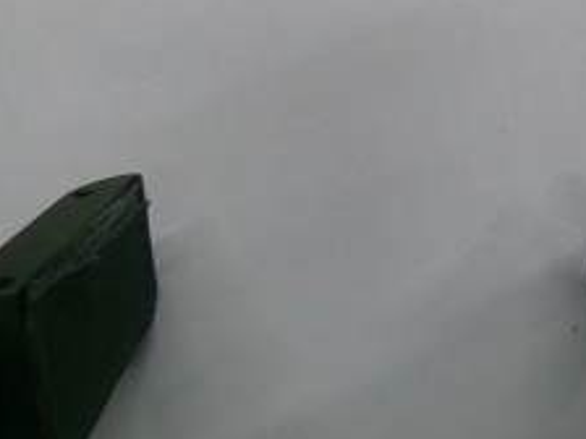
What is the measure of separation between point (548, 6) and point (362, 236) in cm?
7.5

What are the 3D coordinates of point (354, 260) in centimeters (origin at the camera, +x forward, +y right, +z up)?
(10.7, 1.2, -0.8)

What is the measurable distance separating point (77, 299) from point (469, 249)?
0.228 feet

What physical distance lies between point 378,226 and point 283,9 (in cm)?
5.9

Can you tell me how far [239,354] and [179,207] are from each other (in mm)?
32

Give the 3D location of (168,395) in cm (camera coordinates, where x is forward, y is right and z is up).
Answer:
(9.9, -2.1, -3.0)

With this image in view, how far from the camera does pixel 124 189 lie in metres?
0.09

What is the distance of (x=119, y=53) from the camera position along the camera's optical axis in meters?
0.13

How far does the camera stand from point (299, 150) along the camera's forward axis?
11.8cm

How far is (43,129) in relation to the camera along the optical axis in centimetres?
12.3

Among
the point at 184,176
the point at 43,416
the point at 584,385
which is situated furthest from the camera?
the point at 184,176

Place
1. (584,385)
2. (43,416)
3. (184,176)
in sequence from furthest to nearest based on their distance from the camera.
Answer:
(184,176), (584,385), (43,416)

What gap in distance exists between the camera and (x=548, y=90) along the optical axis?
4.75 inches

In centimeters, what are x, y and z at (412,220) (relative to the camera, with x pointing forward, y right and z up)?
(11.0, 2.3, 0.0)

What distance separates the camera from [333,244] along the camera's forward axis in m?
0.11

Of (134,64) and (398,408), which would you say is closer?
(398,408)

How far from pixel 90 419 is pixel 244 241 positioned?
0.04m

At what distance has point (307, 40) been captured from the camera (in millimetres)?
129

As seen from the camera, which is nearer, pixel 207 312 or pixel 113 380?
pixel 113 380

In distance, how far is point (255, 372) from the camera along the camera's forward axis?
0.10 metres

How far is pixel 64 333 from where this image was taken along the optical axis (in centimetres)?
7.0

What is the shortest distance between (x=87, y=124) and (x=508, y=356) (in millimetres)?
96

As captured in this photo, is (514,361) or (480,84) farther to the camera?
(480,84)
